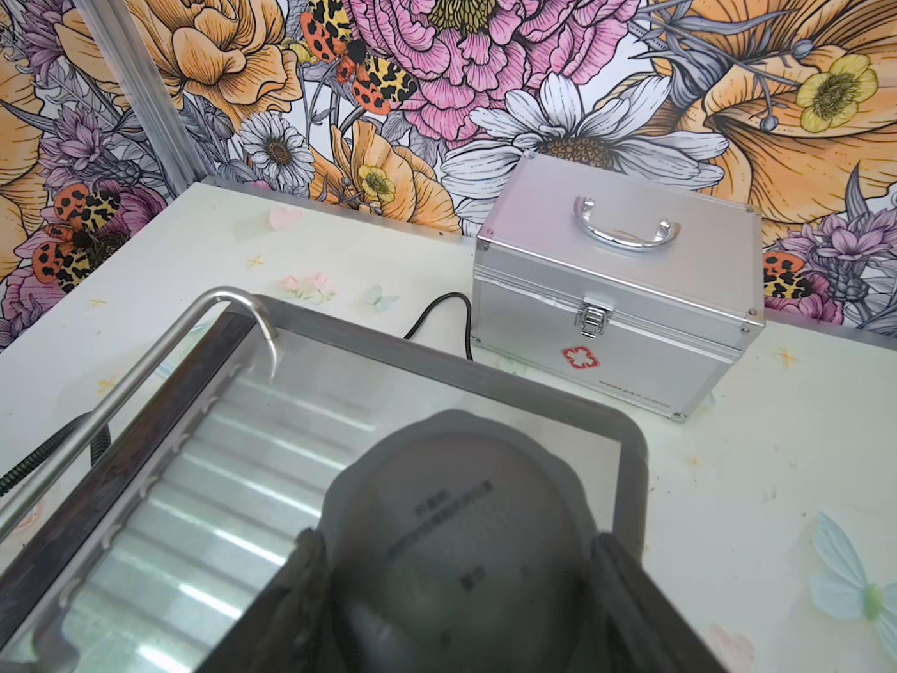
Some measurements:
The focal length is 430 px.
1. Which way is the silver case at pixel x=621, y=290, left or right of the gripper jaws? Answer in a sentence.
To grasp the silver case at pixel x=621, y=290, the jaws have to slide right.
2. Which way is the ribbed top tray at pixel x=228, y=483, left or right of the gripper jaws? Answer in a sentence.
To grasp the ribbed top tray at pixel x=228, y=483, the jaws have to slide left.
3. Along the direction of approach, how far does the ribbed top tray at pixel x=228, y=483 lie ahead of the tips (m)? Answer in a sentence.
The approach-axis offset between the TCP and the ribbed top tray at pixel x=228, y=483 is 0.055 meters.
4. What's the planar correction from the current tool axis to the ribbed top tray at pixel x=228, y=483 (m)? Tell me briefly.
Move 0.089 meters left and 0.041 meters down.
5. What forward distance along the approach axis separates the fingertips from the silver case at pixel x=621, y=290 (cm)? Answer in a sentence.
For the fingertips to be even with the silver case at pixel x=621, y=290, the arm must advance 29.3 centimeters.
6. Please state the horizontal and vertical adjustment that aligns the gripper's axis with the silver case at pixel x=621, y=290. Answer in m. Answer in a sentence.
It's 0.143 meters right and 0.073 meters down in the gripper's frame.
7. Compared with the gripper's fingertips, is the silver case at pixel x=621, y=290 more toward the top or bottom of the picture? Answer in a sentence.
The silver case at pixel x=621, y=290 is closer to the top edge than the gripper's fingertips.
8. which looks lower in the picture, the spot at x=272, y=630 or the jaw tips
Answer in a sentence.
In the picture, the spot at x=272, y=630 appears lower than the jaw tips.
